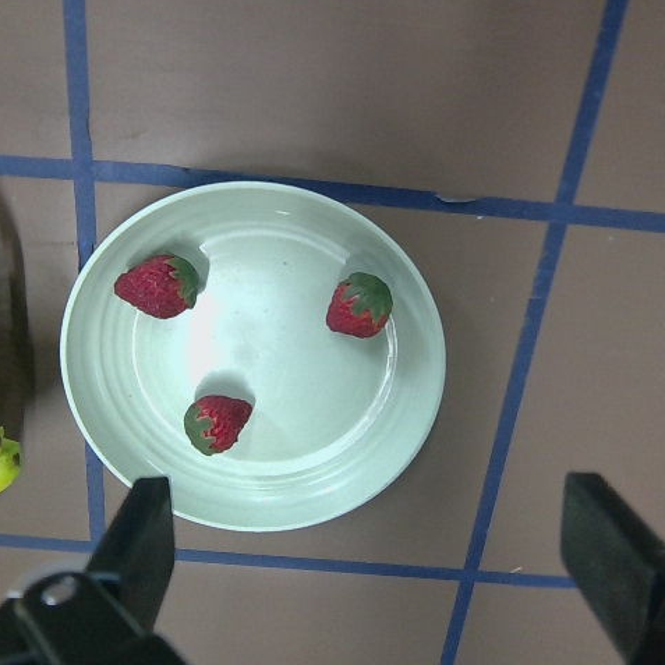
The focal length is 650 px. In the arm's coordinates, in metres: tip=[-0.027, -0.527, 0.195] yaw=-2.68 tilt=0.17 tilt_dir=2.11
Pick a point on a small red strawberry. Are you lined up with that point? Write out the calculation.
Small red strawberry: at (358, 310)
Going straight down, the gripper lands at: (345, 279)
Offset right in the picture: about 0.006 m
Offset up in the picture: about -0.012 m
Picture right, in the arm's axes = (cos(yaw), sin(yaw)) = (cos(-2.68), sin(-2.68)) = (-0.895, -0.445)
Picture up, in the arm's axes = (-sin(yaw), cos(yaw)) = (0.445, -0.895)
Move = offset right * picture right + offset up * picture up = 0.006 * (-0.895, -0.445) + (-0.012) * (0.445, -0.895) = (-0.011, 0.008) m
Target = tip + move = (-0.027, -0.527) + (-0.011, 0.008) = (-0.038, -0.519) m
Length of the move = sqrt((-0.011)^2 + 0.008^2) = 0.014 m
Lined up (within 0.02 m)? 0.014 < 0.02, so yes
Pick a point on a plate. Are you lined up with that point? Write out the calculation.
Plate: at (346, 406)
Going straight down, the gripper lands at: (345, 279)
Offset right in the picture: about 0.000 m
Offset up in the picture: about -0.078 m
Picture right, in the arm's axes = (cos(yaw), sin(yaw)) = (cos(-2.68), sin(-2.68)) = (-0.895, -0.445)
Picture up, in the arm's axes = (-sin(yaw), cos(yaw)) = (0.445, -0.895)
Move = offset right * picture right + offset up * picture up = 0.000 * (-0.895, -0.445) + (-0.078) * (0.445, -0.895) = (-0.035, 0.070) m
Target = tip + move = (-0.027, -0.527) + (-0.035, 0.070) = (-0.062, -0.457) m
Length of the move = sqrt((-0.035)^2 + 0.070^2) = 0.078 m
Lined up (within 0.02 m)? 0.078 >= 0.02, so no
